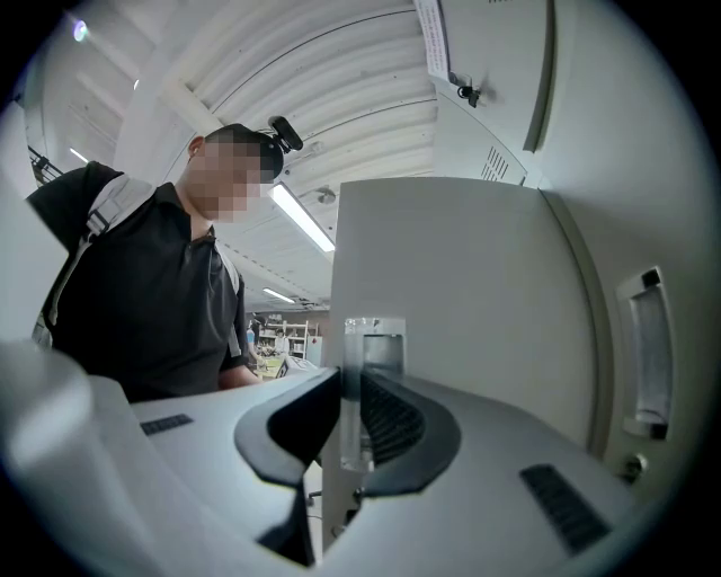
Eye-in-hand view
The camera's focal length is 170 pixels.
(1) Compare the depth of the point at x=308, y=254 and the point at x=435, y=299; which is closer to the camera?
Solution: point at x=435, y=299
(2) Compare the depth of the point at x=459, y=286 and the point at x=480, y=175; which is closer to the camera?
Solution: point at x=459, y=286
(3) Compare the depth of the point at x=441, y=167 and the point at x=410, y=243; which is closer to the camera?
Solution: point at x=410, y=243
(4) Compare the depth of the slim upright handle @ x=365, y=338 and the point at x=268, y=269; which is closer to the camera?
Solution: slim upright handle @ x=365, y=338
